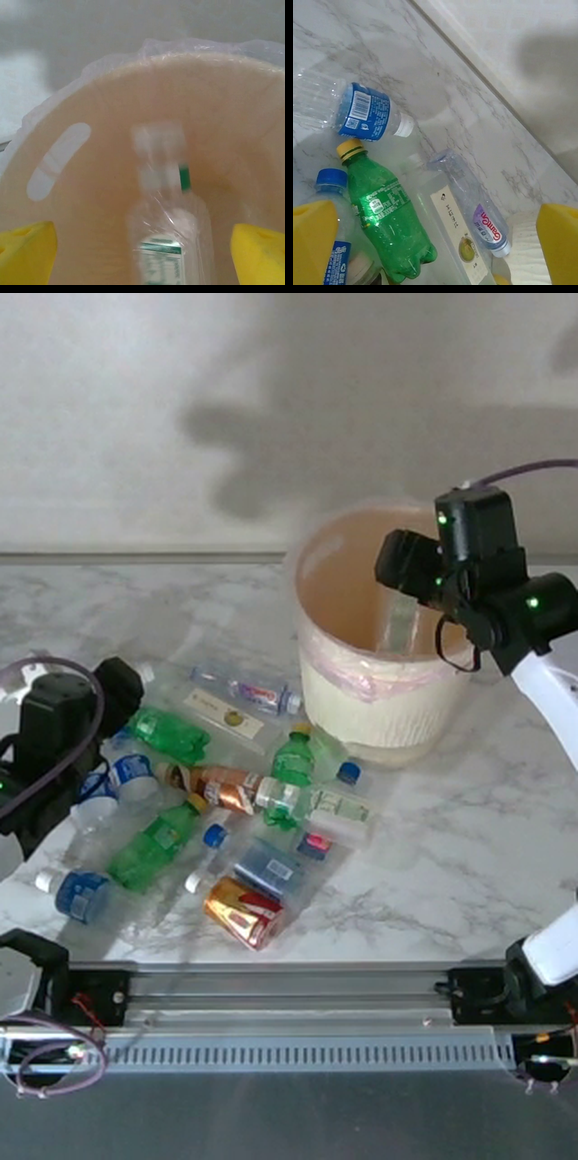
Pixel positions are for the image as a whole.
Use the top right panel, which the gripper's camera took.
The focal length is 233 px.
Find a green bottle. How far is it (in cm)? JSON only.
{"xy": [385, 219], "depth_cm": 23.3}
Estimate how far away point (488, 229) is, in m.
0.330
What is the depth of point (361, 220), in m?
0.238
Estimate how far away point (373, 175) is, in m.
0.248
